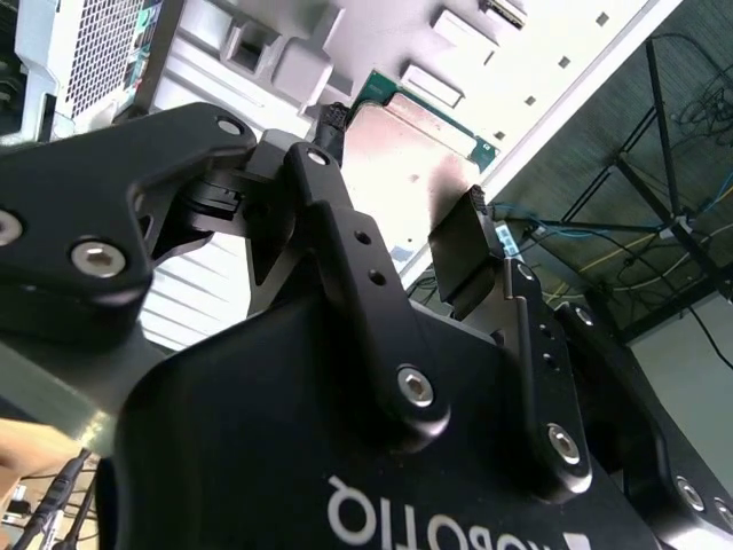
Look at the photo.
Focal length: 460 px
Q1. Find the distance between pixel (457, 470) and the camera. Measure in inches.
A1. 2.8

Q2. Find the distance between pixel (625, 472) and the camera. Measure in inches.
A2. 3.9

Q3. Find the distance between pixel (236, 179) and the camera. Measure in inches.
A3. 4.1

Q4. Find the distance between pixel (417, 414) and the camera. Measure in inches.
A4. 2.6

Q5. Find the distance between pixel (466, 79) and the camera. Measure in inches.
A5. 15.4

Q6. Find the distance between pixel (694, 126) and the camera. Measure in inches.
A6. 49.5

